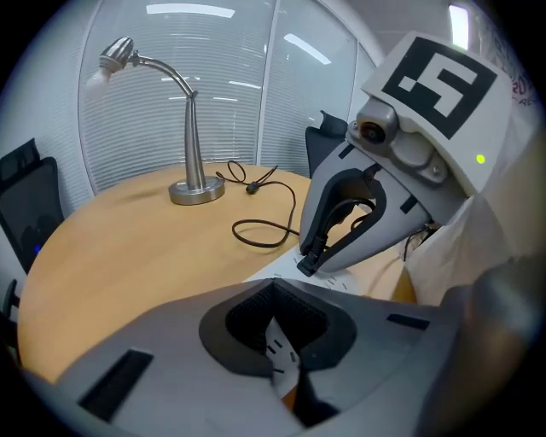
How far is it from the point at 164,279 over to the point at 233,156? (in centimeters) Just the number.
80.5
need distance the point at 273,175 to the point at 281,157
(in centimeters) Just the number.
50.4
what is distance of the point at 281,157 to the camera
(in centimeters) Just the number.
96.2
Could you estimate how much farther the point at 299,157 is from the camera than the point at 264,157? (in centimeters) Just the number.
17.4
Estimate the distance between the camera and the point at 273,175. (in centimeters) Just the number.
55.4
Please tell me the depth of the point at 233,156 as seen from the camera. (in centimeters) Just the number.
76.7
distance camera the point at 288,168
(in centimeters) Just the number.
105.6
